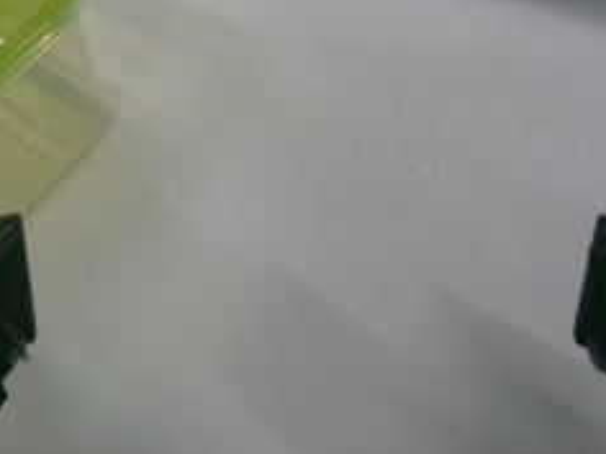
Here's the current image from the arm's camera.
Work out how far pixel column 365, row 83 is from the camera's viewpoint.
Along the camera's viewing axis, pixel column 365, row 83 is 161 millimeters out.
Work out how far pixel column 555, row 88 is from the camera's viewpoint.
Along the camera's viewing axis, pixel column 555, row 88 is 153 millimeters out.
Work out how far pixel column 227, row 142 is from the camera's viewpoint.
Along the camera's viewing axis, pixel column 227, row 142 is 156 millimeters out.
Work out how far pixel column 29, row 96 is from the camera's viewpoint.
Along the camera's viewing axis, pixel column 29, row 96 is 173 millimeters out.
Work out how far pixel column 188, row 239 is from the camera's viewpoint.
Along the camera's viewing axis, pixel column 188, row 239 is 144 millimeters out.
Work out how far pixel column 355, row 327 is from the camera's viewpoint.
Along the camera's viewing axis, pixel column 355, row 327 is 129 millimeters out.
